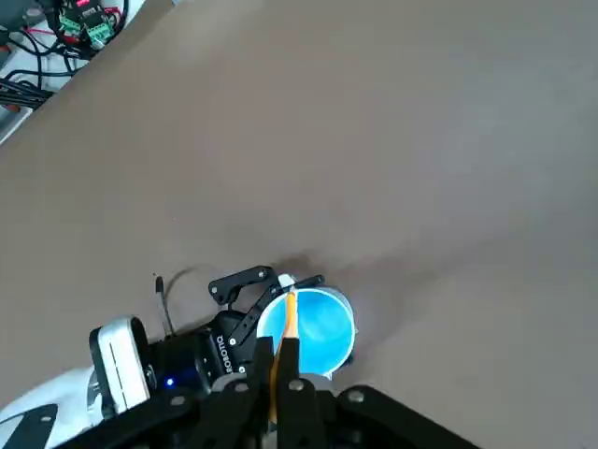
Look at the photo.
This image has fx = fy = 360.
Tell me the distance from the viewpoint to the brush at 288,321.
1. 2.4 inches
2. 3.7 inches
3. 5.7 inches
3
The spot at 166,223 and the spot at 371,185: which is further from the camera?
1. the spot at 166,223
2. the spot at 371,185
1
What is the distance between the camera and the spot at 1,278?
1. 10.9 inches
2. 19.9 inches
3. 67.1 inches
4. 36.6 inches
2
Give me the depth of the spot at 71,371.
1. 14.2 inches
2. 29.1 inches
1
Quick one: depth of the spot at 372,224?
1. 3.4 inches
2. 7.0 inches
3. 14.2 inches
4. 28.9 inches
3
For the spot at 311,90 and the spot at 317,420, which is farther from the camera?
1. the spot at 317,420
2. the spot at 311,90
2
